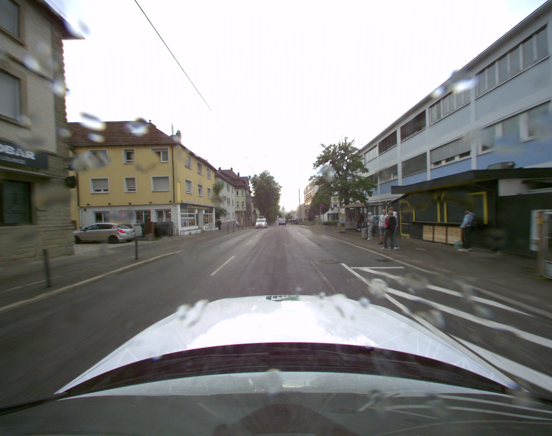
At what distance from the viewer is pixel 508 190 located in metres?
7.47

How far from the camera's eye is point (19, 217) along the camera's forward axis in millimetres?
9569

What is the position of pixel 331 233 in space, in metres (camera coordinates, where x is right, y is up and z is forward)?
(4.86, -1.54, 19.53)

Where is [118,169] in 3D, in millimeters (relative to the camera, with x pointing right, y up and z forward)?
(-15808, 4567, 20289)

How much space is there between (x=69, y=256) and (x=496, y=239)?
1772 cm

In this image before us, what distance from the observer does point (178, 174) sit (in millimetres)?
20773

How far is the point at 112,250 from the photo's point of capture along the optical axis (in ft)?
37.6

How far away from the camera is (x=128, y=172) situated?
798 inches

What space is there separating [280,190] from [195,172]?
40151 millimetres

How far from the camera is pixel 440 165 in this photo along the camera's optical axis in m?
15.2

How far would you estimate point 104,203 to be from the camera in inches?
800

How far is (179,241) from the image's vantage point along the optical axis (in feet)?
52.5

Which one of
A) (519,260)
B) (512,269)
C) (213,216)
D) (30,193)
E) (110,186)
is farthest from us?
(213,216)

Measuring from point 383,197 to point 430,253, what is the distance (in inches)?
669

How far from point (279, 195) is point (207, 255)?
177 ft

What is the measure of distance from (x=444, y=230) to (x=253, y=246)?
31.0ft

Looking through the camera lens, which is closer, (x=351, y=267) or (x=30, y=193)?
(x=351, y=267)

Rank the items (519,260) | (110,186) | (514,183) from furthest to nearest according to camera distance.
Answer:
(110,186)
(514,183)
(519,260)

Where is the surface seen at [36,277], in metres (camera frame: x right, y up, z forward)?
(-7.12, -1.75, 6.05)

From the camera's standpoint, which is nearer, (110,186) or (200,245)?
(200,245)

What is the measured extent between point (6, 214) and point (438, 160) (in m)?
23.5

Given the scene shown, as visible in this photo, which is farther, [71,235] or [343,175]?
[343,175]

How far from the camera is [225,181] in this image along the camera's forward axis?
39.8m
